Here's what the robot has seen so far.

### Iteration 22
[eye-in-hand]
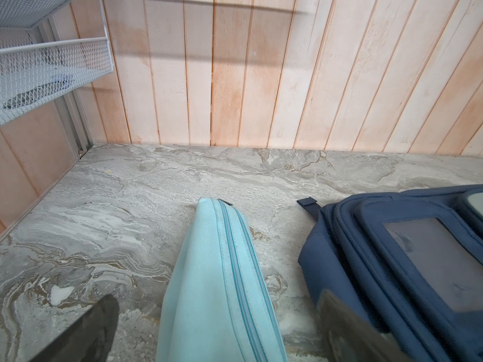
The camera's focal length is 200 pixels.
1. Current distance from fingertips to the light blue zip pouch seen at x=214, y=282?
Approx. 6.8cm

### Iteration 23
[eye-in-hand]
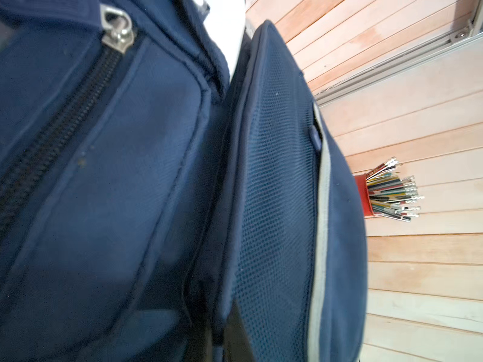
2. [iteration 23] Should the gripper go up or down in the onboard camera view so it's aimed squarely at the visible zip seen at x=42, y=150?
Up
